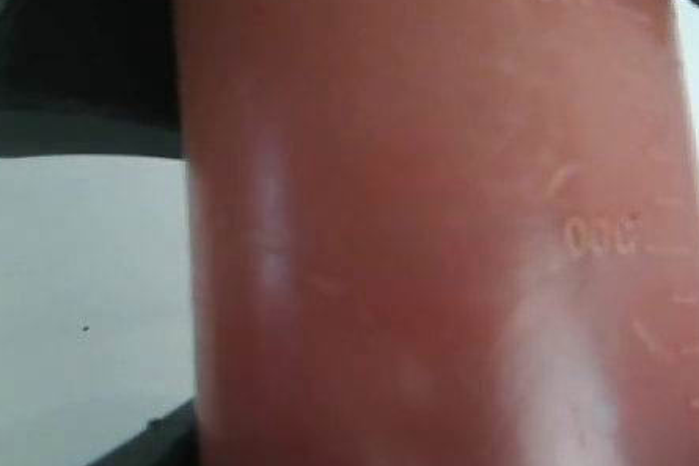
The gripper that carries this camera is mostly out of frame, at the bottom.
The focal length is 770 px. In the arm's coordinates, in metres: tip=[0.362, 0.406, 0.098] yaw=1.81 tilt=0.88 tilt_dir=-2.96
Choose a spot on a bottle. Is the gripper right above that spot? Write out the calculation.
Bottle: pixel (450, 295)
Where the gripper would land: (474, 463)
Gap right in the image ≈ -0.009 m
Gap up in the image ≈ 0.003 m
Image right, in the arm's axes = (cos(yaw), sin(yaw)) = (cos(1.81), sin(1.81)) = (-0.237, 0.972)
Image up, in the arm's axes = (-sin(yaw), cos(yaw)) = (-0.972, -0.237)
Move = gap right × image right + gap up × image up = -0.009 × (-0.237, 0.972) + 0.003 × (-0.972, -0.237) = (-0.001, -0.009) m
New position = tip + move = (0.362, 0.406) + (-0.001, -0.009) = (0.361, 0.397) m
Length of the move = √((-0.001)² + (-0.009)²) = 0.009 m
Lined up (within 0.02 m)? 0.009 < 0.02, so yes
